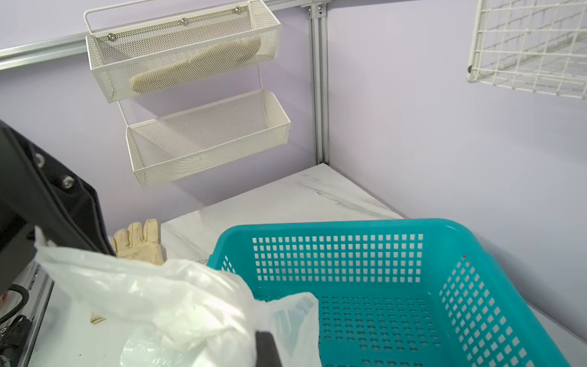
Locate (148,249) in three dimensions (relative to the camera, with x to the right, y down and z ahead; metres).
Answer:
(-0.315, 0.134, 0.559)

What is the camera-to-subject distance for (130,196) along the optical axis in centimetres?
62.5

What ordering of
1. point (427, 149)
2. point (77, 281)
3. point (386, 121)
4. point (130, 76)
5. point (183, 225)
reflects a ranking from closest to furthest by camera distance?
1. point (77, 281)
2. point (130, 76)
3. point (427, 149)
4. point (386, 121)
5. point (183, 225)

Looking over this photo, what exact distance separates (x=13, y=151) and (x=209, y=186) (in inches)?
24.84

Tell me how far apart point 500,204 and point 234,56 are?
47.0 cm

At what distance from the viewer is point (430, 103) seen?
0.502 metres

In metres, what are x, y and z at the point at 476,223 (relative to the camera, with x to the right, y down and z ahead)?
(0.283, 0.060, 0.491)

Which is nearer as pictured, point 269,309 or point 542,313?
point 269,309

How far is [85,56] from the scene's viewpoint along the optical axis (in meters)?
0.487

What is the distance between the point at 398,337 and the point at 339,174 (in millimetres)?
426

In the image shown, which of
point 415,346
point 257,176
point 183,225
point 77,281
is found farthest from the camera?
point 257,176

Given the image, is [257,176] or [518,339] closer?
[518,339]

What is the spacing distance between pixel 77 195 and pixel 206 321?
102 millimetres

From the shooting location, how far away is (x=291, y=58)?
696 millimetres

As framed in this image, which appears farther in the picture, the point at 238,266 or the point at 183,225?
the point at 183,225

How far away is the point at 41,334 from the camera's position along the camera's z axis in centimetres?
41.7

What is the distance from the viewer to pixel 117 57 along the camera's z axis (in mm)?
492

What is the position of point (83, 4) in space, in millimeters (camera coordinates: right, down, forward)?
(-383, -306, 459)

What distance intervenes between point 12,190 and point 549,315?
23.22 inches

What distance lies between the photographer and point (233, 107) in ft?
2.121

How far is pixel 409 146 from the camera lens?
0.566 meters

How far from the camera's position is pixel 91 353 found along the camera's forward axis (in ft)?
1.277

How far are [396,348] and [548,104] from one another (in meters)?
0.328
